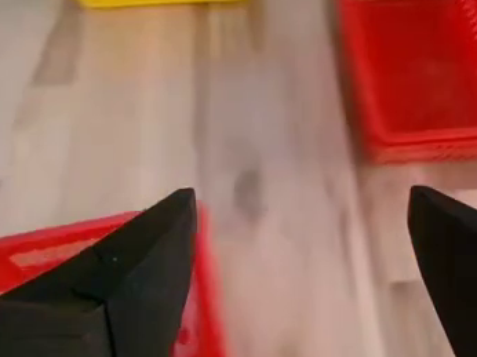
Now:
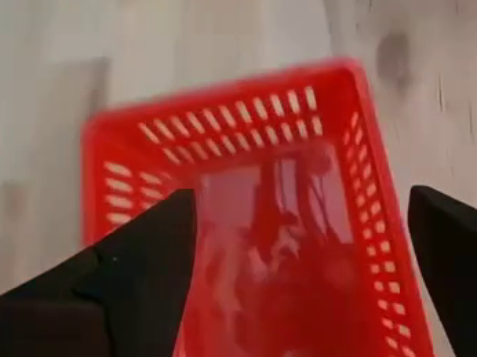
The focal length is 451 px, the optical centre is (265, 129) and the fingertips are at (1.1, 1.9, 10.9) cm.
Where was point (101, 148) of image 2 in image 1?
out of view
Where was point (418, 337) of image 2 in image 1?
out of view
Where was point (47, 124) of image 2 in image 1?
out of view
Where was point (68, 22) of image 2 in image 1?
out of view
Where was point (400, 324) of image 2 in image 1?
out of view
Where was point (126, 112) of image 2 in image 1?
[4, 240]
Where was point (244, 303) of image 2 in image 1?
out of view
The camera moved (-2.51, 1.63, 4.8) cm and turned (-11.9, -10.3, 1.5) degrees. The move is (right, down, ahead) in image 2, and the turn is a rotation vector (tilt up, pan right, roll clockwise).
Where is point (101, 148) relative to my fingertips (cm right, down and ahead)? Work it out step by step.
Match in image 1: out of view, so can't triangulate
Depth by eye ~ 18.1 cm
Right of the camera = (x - centre x) * depth / focal length = (101 - 265) * 18.1 / 451 = -6.6 cm
Down from the camera = (y - centre y) * depth / focal length = (148 - 129) * 18.1 / 451 = 0.8 cm
Offset = (right, down, depth) - fingertips = (-6.6, 0.8, 18.1) - (1.1, 1.9, 10.9) = (-7.7, -1.1, 7.2) cm
Between the fingers? no
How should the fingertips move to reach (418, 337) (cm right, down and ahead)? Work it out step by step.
Match in image 1: out of view, so can't triangulate
Depth by eye ~ 14.0 cm
Right of the camera = (x - centre x) * depth / focal length = (418 - 265) * 14.0 / 451 = 4.7 cm
Down from the camera = (y - centre y) * depth / focal length = (337 - 129) * 14.0 / 451 = 6.5 cm
Offset = (right, down, depth) - fingertips = (4.7, 6.5, 14.0) - (1.1, 1.9, 10.9) = (3.6, 4.6, 3.1) cm
Between the fingers? no
